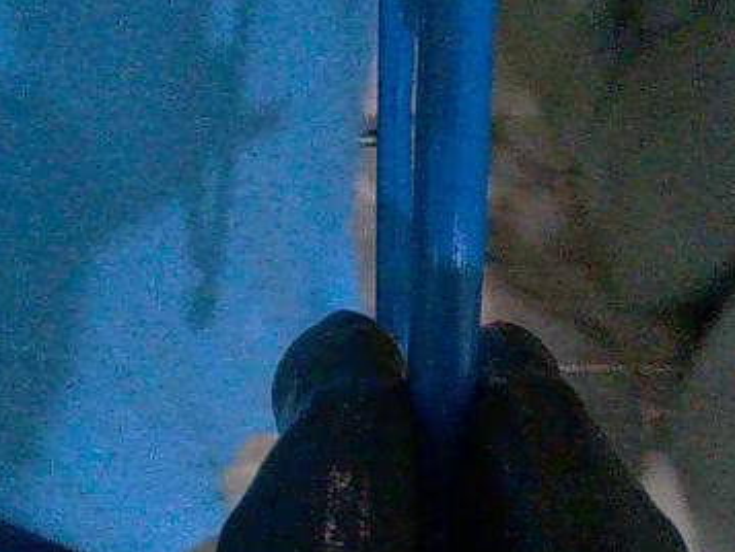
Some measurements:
Point (703, 5) is how far from the camera?
Options: 110.7 cm | 55.4 cm | 13.9 cm | 27.7 cm
55.4 cm
Are the camera and point (536, 544) separated by more than 10 cm?
Options: No | Yes
No
Depth check: is point (684, 19) in front of point (464, 330) from the camera's point of view?
Options: No | Yes
No
Depth of point (517, 429) from the viewer?
Options: 3.2 cm | 7.3 cm | 4.8 cm | 11.0 cm
7.3 cm
How far back from the lens is point (633, 499)?
Options: 3.6 cm | 6.8 cm | 13.0 cm
6.8 cm
What distance separates point (381, 485) from the camera?
Options: 6.7 cm | 20.2 cm | 35.0 cm | 11.6 cm
6.7 cm
How far from point (684, 19) is point (517, 429)?
Options: 114.7 cm | 56.4 cm | 233.5 cm | 27.7 cm
56.4 cm
